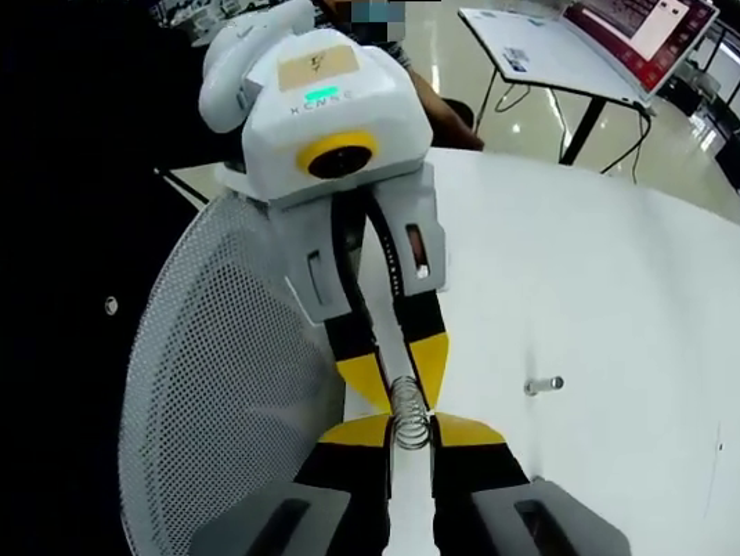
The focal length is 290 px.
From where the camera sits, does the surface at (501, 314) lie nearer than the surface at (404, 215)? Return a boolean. False
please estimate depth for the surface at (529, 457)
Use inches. 8.4 inches.
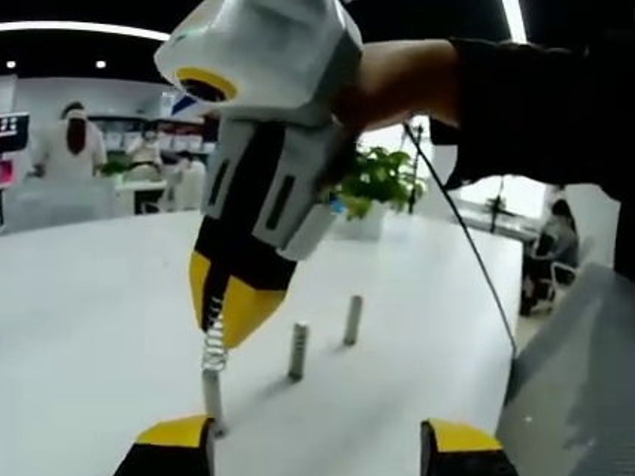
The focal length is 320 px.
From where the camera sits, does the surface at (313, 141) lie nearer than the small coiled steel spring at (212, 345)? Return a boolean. True
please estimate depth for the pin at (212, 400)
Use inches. 7.3 inches.
